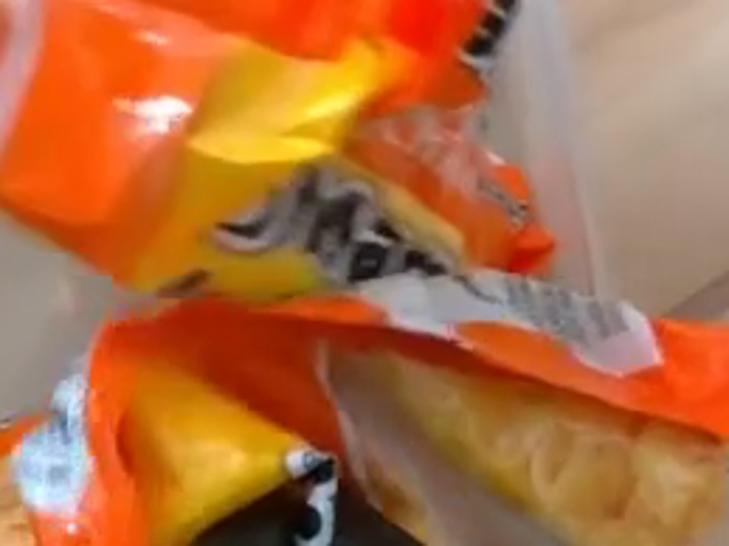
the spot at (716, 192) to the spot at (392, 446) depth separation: 3.0 inches
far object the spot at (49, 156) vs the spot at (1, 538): the spot at (1, 538)
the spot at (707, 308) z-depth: 7.2 inches
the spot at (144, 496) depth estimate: 3.5 inches
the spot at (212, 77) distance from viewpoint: 3.5 inches
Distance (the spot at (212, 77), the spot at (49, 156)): 0.7 inches
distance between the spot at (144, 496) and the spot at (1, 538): 1.6 inches
